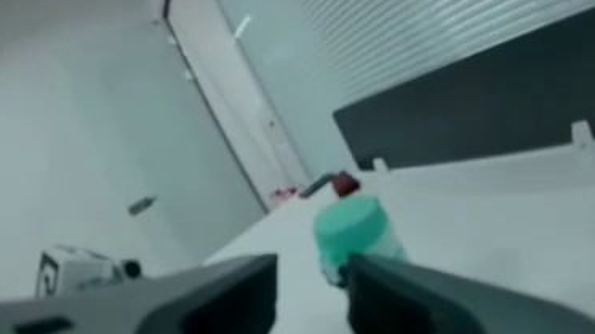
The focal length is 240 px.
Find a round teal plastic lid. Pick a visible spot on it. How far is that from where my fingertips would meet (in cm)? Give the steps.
Where the fingertips would meet: pixel (289, 251), depth ≈ 10.7 cm
Round teal plastic lid: pixel (352, 222), depth ≈ 15.6 cm
Forward = object depth - fingertip depth = 15.6 - 10.7 = 4.9 cm
Right of the fingertips ≈ 4.0 cm
Down from the fingertips ≈ 0.4 cm
Distance = √(forward² + right² + down²) = √(4.9² + 4.0² + 0.4²) = 6.3 cm
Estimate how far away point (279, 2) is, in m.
0.811
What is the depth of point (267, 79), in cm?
107.7
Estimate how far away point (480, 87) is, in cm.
44.8
